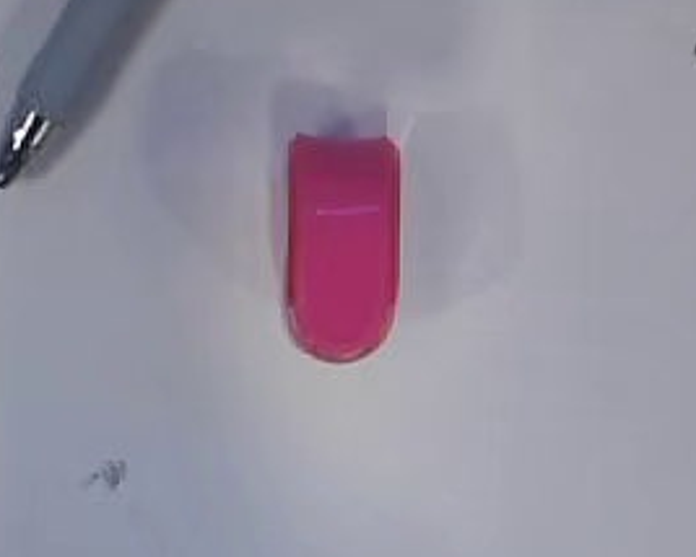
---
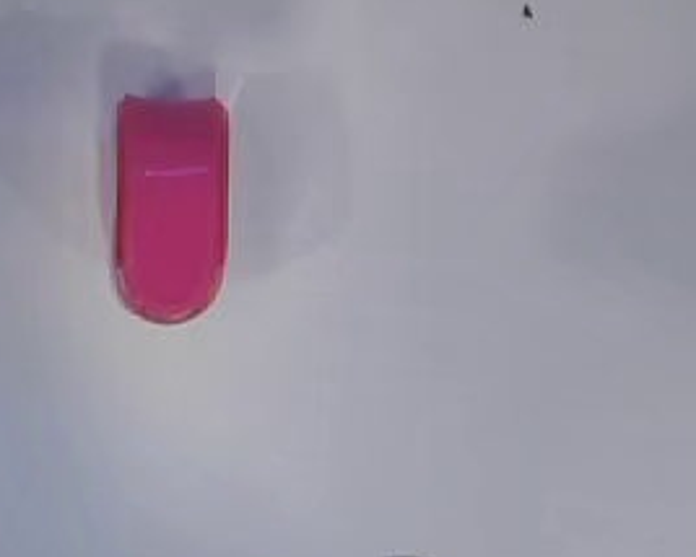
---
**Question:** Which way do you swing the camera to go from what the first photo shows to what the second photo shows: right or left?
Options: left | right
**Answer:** right

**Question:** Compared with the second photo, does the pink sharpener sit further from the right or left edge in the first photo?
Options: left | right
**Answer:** left

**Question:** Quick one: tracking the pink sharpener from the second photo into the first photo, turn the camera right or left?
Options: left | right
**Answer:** right

